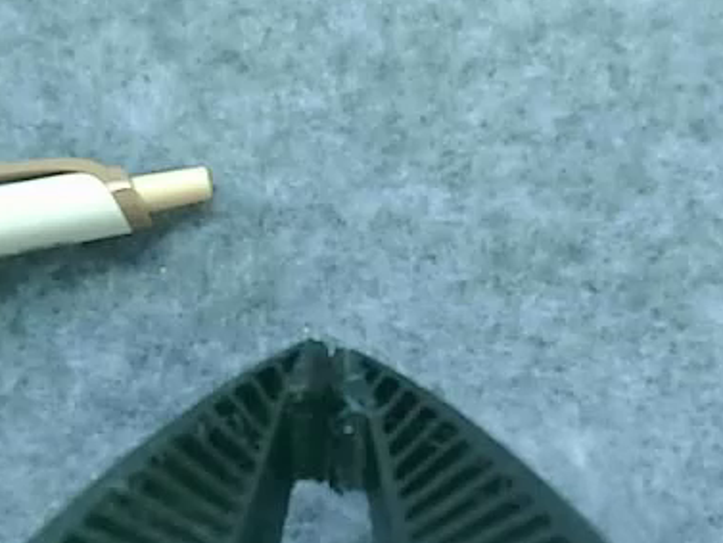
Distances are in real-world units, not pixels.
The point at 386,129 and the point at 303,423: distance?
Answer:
Best guess: 5.0cm.
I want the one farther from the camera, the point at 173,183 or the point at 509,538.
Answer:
The point at 173,183 is more distant.
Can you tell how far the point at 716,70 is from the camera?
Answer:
It's roughly 13.6cm from the lens.
